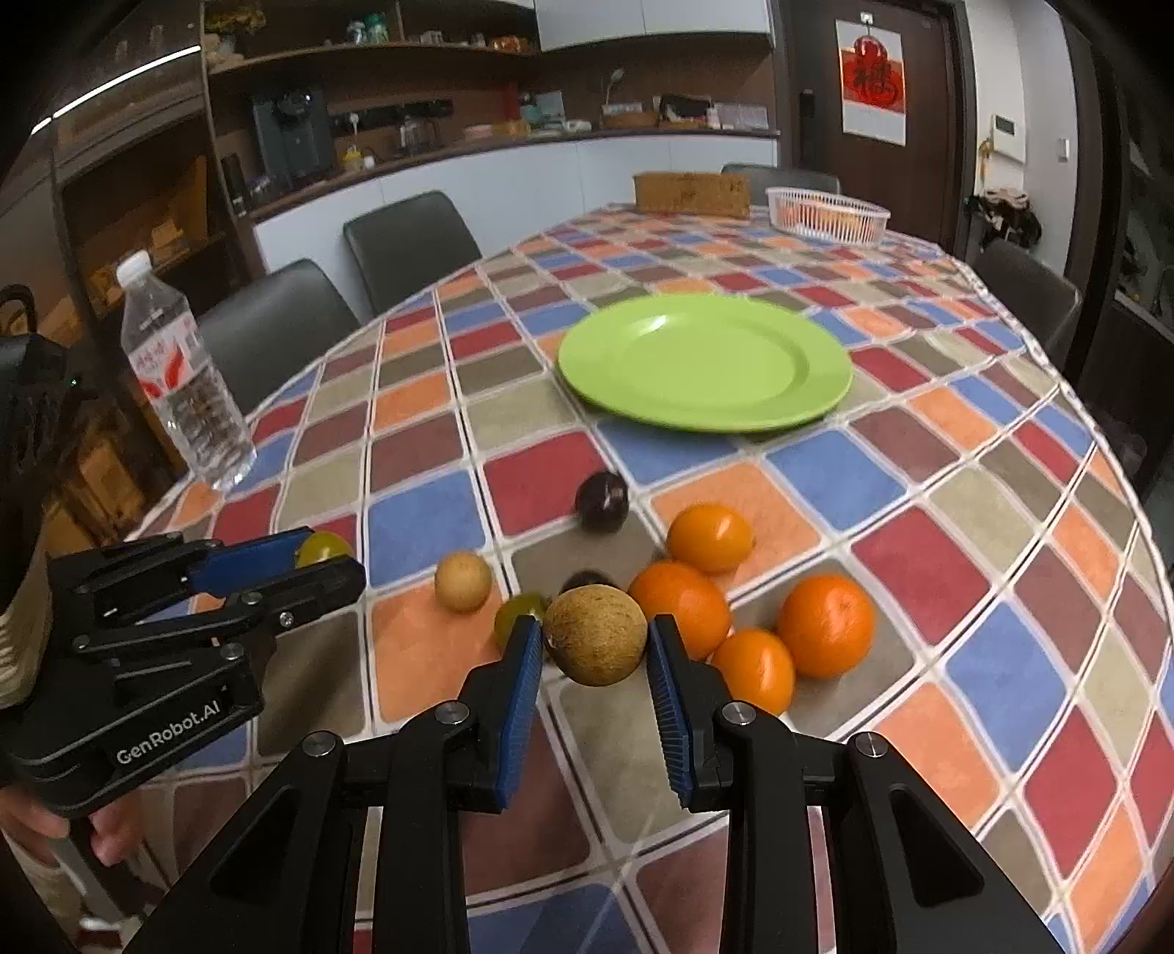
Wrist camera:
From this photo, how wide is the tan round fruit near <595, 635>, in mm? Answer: 29 mm
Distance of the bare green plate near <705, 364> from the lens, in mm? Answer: 325 mm
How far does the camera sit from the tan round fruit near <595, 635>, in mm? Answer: 109 mm
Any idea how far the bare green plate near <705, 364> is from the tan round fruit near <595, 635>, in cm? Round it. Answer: 27 cm
